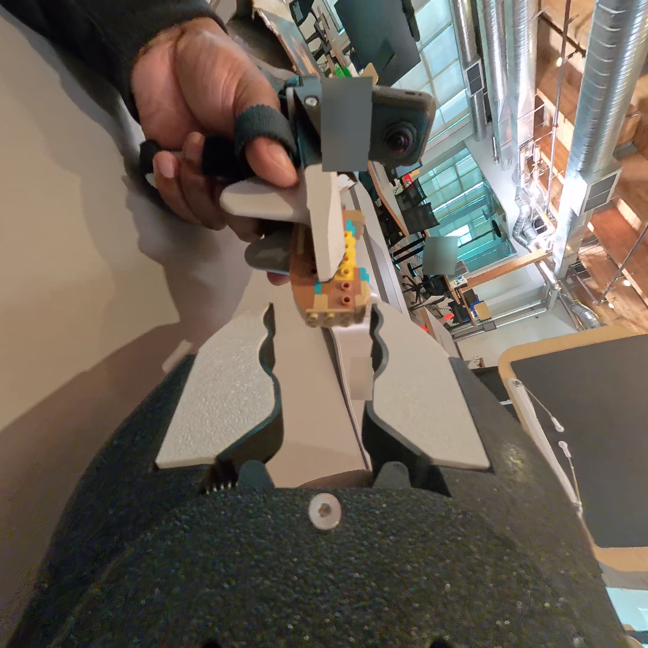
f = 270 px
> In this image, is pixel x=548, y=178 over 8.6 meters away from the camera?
No
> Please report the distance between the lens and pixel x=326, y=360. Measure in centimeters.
30 centimeters
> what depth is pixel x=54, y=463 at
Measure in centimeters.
11 centimeters
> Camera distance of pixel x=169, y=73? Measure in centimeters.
16 centimeters
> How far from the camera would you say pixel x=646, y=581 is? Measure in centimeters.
280 centimeters
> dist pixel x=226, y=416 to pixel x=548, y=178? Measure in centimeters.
674 centimeters
